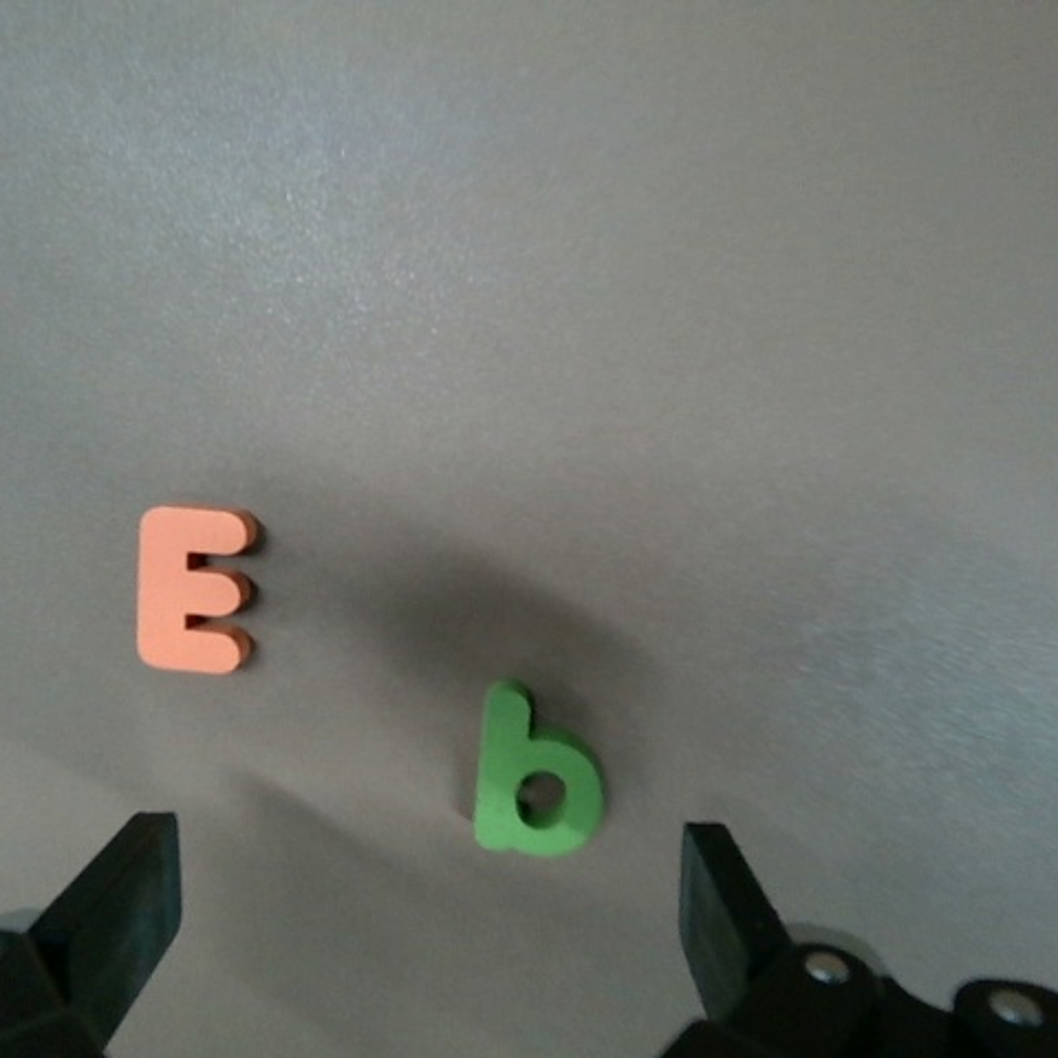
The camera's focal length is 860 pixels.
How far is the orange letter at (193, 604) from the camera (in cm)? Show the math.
Actual size ~ 3.3 cm
Edge pixels: (190, 672), (199, 509)
Size in pixels = sqrt((199 - 190)**2 + (672 - 509)**2) = 163 px
Depth = focal length * actual size / size in pixels = 860 * 3.3 / 163 = 17.4 cm
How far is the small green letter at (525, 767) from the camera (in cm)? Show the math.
Actual size ~ 2.4 cm
Edge pixels: (479, 764), (597, 774)
Size in pixels = sqrt((597 - 479)**2 + (774 - 764)**2) = 118 px
Depth = focal length * actual size / size in pixels = 860 * 2.4 / 118 = 17.5 cm
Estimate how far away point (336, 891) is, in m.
0.184
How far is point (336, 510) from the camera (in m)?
0.172
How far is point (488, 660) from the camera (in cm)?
17.6
